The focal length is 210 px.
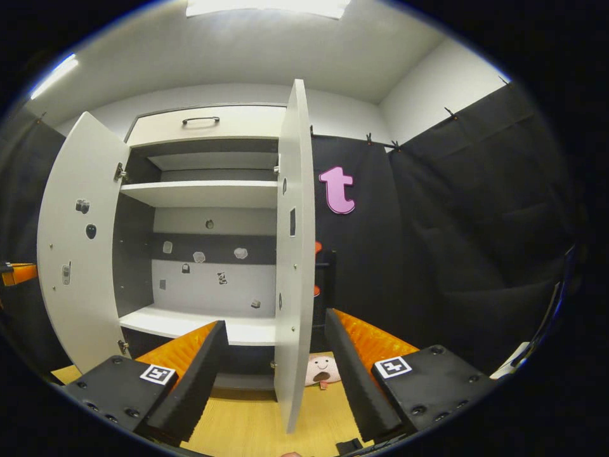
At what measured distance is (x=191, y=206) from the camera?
1.043ft

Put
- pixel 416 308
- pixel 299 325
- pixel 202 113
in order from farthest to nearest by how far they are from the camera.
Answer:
1. pixel 416 308
2. pixel 202 113
3. pixel 299 325

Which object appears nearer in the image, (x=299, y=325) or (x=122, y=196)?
(x=299, y=325)

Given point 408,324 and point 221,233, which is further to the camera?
point 408,324

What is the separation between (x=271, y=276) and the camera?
1.090 ft

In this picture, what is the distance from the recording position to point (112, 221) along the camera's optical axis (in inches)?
6.72

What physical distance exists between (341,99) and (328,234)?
1.199 m

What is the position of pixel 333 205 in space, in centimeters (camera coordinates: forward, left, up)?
(48.1, -7.0, 6.3)

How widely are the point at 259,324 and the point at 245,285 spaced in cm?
8.1

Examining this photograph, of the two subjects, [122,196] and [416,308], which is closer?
[122,196]

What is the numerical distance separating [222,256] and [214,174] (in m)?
0.175

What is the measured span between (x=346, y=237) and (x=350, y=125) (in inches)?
36.24

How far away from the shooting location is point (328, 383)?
25.4 cm

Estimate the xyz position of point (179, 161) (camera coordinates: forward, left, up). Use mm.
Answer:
(281, 207, 133)

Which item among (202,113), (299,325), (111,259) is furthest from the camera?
(202,113)

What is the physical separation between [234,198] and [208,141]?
4.01 inches

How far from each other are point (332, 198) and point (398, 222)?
0.196 m

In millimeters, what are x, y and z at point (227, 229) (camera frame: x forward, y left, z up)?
(332, 132, -2)

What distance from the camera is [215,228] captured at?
32.8cm

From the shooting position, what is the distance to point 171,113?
0.206 m

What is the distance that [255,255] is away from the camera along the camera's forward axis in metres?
0.333

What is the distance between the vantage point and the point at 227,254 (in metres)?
0.324

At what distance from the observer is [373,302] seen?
0.453 metres
